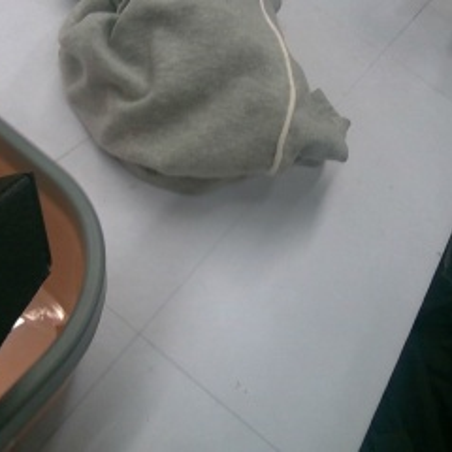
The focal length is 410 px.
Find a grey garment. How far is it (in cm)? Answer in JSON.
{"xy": [174, 63], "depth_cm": 18.0}
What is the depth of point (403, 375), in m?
0.288
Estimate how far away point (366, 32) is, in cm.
34.6
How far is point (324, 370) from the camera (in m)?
0.192
